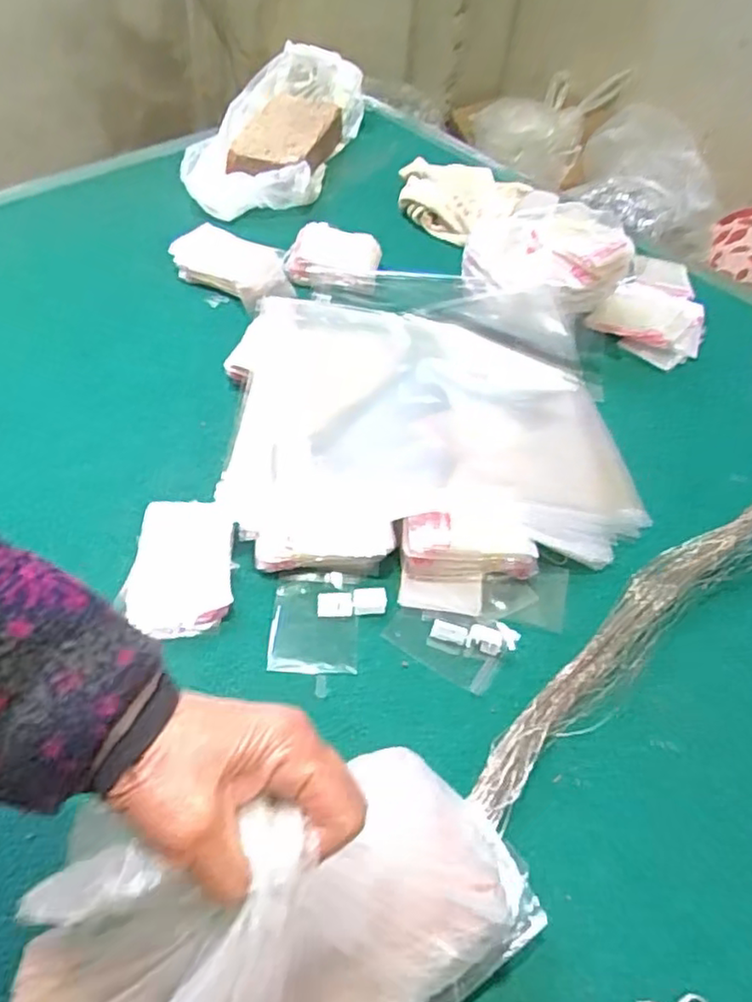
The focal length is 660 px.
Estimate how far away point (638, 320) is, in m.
0.80
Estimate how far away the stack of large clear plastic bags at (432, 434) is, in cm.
65.1
